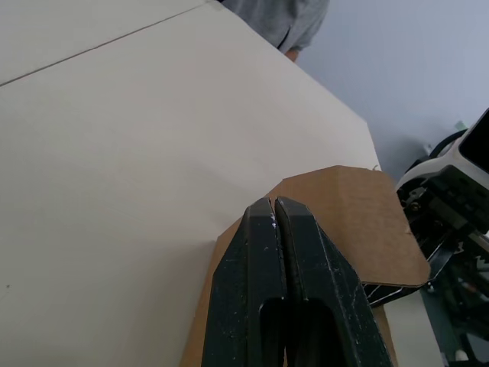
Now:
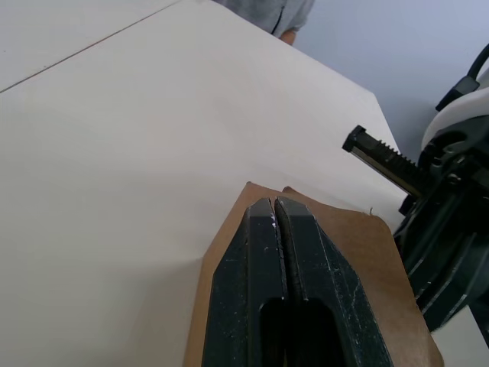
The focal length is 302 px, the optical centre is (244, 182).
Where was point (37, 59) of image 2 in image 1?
[74, 43]
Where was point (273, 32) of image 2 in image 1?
[279, 47]
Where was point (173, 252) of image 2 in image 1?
[189, 234]
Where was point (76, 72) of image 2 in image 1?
[108, 61]
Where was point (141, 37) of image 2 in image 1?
[165, 37]
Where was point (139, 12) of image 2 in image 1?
[163, 12]
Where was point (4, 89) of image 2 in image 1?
[47, 67]
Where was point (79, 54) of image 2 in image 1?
[110, 44]
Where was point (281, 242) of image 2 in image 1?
on the gripper
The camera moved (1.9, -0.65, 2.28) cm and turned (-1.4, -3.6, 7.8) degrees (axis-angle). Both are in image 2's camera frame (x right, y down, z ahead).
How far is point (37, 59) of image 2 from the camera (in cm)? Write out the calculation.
In image 1: (74, 43)
Lens distortion: small
Without the rotation = (74, 43) rotated by (1.4, 3.6, -7.8) degrees = (79, 62)
Shift in x = 79 - 37 = 42 px
Pixels from centre = 79 - 244 = -165 px
Depth = (focal length * move right - pixels from centre * move ahead) / shift = (302 * 1.9 - (-165) * 2.28) / 42 = (573.8 - (-376.2)) / 42 = 950 / 42 = 22.6 cm
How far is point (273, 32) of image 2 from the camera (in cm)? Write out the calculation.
In image 1: (279, 47)
Lens distortion: small
Without the rotation = (279, 47) rotated by (1.4, 3.6, -7.8) degrees = (279, 32)
Shift in x = 279 - 273 = 6 px, too small to triangulate
Depth ~ 87.3 cm
